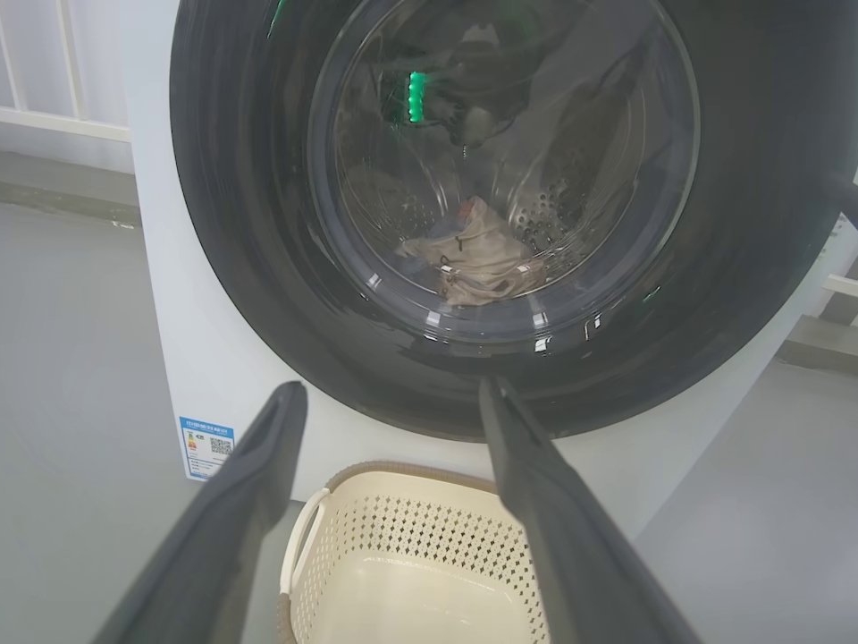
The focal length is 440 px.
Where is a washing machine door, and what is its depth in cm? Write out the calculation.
Position in the image: (236, 224)
Opposite edges: (192, 221), (834, 221)
Size in the image = 834 - 192 = 642 px
True size ≈ 46.5 cm
Depth = focal length × true size / size in the image = 440 × 46.5 / 642 = 31.9 cm
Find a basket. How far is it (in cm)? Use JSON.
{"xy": [406, 555], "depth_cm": 56.1}
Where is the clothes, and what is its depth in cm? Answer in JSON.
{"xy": [477, 260], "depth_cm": 46.9}
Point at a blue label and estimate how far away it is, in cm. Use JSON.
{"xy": [206, 447], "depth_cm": 54.4}
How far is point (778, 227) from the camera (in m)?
0.295
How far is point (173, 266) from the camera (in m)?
0.411
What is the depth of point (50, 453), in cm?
60.6
